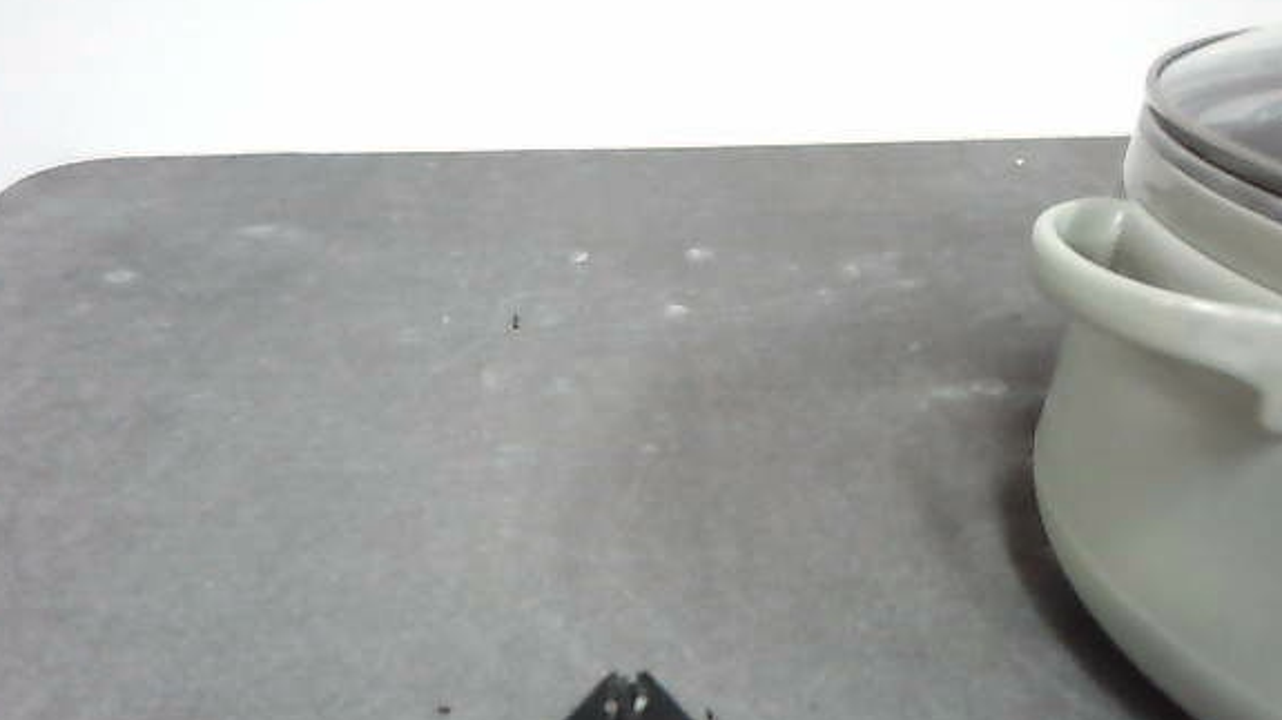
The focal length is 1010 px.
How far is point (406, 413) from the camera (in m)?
0.409
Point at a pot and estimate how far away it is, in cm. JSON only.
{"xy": [1202, 413], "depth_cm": 22.1}
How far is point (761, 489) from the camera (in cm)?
36.1
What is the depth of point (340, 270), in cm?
53.7
